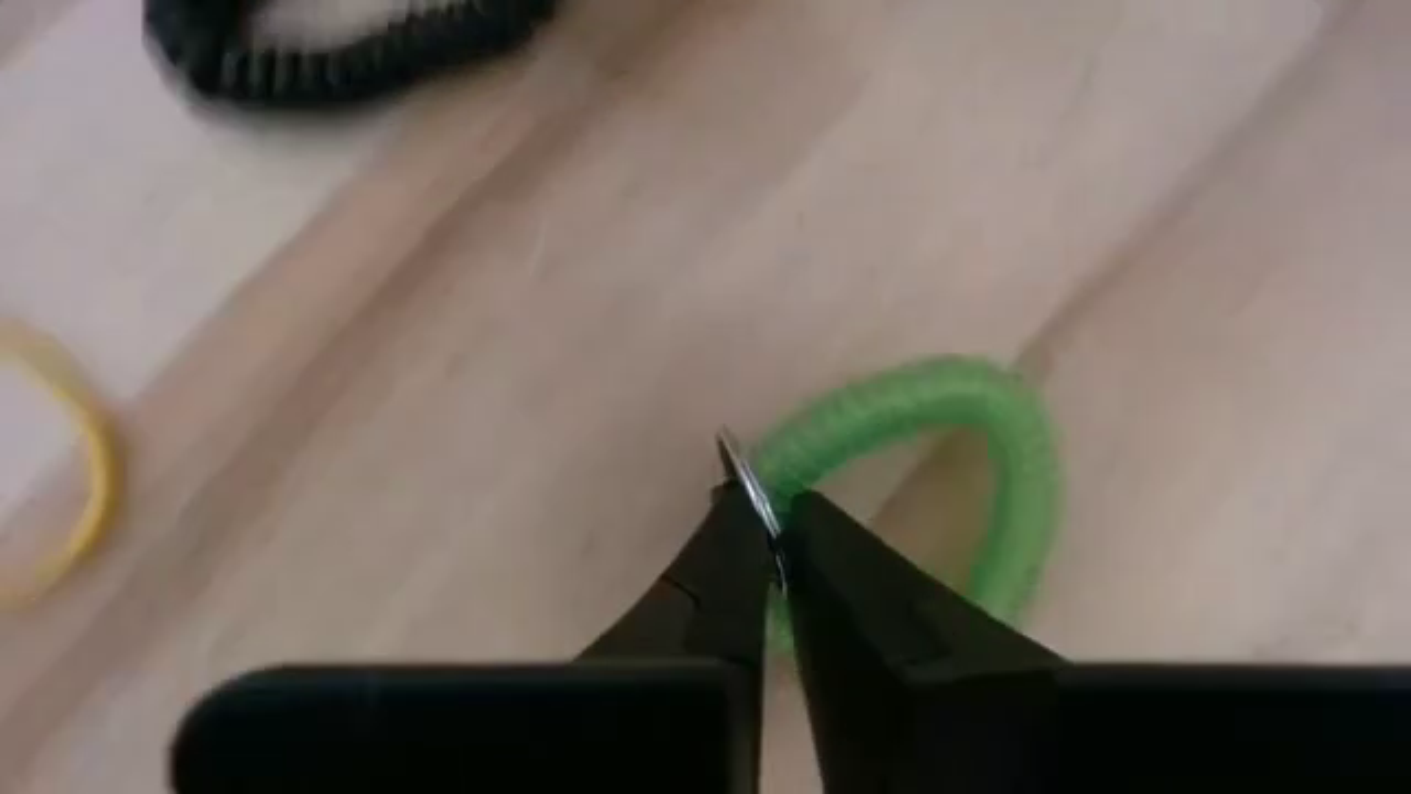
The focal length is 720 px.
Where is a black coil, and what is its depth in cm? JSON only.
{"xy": [331, 45], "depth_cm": 10.0}
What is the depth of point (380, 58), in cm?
9.9
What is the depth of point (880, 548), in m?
0.082
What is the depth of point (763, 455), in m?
0.107
